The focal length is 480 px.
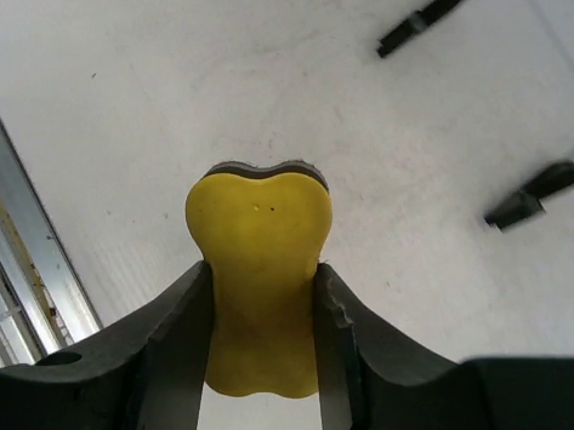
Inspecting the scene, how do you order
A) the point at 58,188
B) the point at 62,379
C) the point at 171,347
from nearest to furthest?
the point at 62,379, the point at 171,347, the point at 58,188

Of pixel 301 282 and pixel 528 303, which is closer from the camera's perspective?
pixel 301 282

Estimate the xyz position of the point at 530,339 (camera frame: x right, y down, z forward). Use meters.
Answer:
(0.178, 0.092, 0.345)

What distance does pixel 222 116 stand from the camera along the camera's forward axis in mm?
332

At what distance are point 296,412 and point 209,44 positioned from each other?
0.863 feet

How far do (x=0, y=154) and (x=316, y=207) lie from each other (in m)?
0.284

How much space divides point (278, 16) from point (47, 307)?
259 mm

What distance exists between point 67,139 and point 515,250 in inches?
12.85

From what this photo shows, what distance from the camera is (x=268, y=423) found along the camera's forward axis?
322mm

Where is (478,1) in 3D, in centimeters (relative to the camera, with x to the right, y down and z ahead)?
(14.3, -16.0, 35.5)

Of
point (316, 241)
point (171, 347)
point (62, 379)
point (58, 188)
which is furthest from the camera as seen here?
point (58, 188)

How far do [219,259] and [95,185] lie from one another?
22.2 centimetres

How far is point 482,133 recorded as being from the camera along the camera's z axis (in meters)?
0.350

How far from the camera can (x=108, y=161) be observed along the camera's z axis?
0.322m

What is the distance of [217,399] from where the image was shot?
0.319 m

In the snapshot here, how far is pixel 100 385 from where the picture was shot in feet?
0.193

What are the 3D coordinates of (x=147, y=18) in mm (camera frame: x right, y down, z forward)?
(-97, -137, 330)

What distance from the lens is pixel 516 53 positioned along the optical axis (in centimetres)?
35.6

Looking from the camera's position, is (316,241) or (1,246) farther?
(1,246)

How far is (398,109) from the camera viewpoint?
1.130 feet

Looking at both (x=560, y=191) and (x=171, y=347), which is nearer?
(x=171, y=347)

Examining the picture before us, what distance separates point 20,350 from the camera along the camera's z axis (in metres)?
0.310
